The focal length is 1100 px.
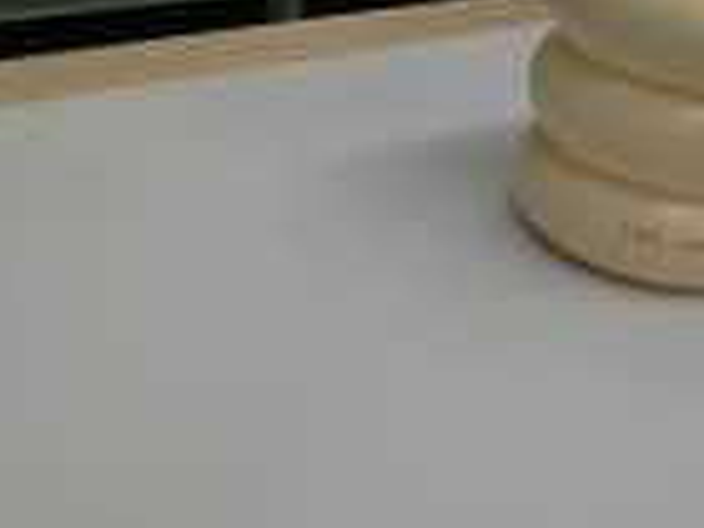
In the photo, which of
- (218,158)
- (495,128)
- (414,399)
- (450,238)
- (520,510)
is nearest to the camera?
(520,510)

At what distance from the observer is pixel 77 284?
324mm

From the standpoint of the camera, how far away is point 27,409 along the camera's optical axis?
0.27 metres

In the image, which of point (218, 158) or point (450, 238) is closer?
point (450, 238)

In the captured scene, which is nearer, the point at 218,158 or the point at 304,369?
the point at 304,369

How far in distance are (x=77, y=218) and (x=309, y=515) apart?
0.15 meters

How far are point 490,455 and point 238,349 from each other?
76 millimetres

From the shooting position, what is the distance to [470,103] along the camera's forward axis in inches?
18.87

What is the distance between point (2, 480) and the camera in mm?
251

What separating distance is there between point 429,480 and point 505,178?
0.587 ft

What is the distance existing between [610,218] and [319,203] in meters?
0.10

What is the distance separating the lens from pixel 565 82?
0.34m

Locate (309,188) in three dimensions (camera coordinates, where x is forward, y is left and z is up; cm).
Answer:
(39.1, 1.5, 2.7)

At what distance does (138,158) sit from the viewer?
0.40 m

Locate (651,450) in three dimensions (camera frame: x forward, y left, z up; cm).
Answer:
(28.0, -7.8, -4.9)

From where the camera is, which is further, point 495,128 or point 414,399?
point 495,128

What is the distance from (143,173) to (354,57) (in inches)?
6.13

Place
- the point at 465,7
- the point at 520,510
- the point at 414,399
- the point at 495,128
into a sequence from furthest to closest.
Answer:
the point at 465,7 > the point at 495,128 > the point at 414,399 > the point at 520,510

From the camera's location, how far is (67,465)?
257 millimetres

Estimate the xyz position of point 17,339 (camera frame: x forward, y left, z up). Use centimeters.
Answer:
(29.8, 9.0, -2.1)

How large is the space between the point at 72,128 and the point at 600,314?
0.686 feet

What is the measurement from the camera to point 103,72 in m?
0.47

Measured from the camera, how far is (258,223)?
36.6 centimetres
